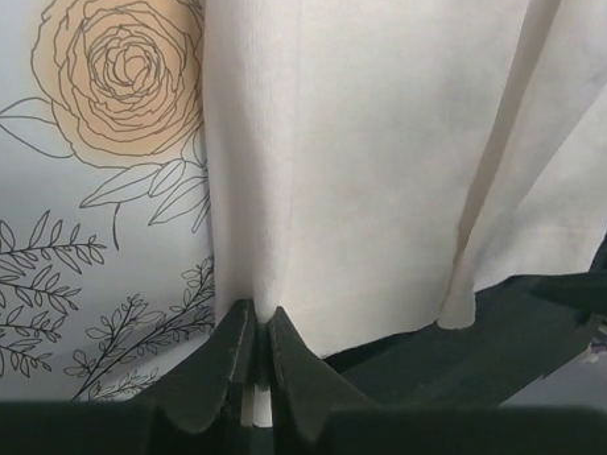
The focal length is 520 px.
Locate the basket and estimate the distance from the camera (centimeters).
no basket in view
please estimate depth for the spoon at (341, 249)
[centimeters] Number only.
spoon not found
